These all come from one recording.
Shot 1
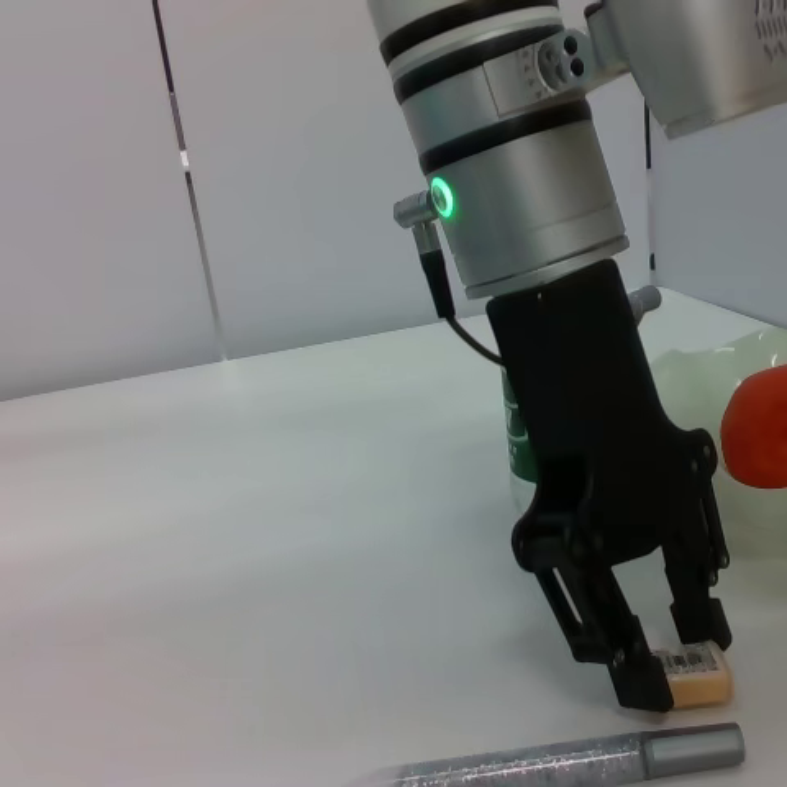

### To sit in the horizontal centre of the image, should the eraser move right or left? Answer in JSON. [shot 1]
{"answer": "left"}

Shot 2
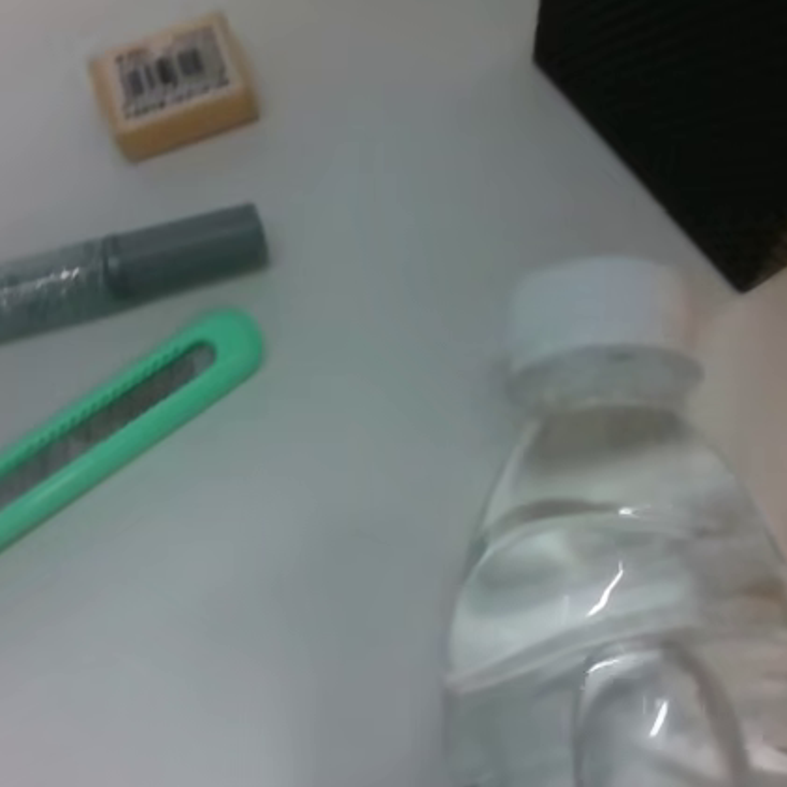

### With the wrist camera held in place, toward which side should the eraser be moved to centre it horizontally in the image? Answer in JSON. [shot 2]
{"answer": "right"}

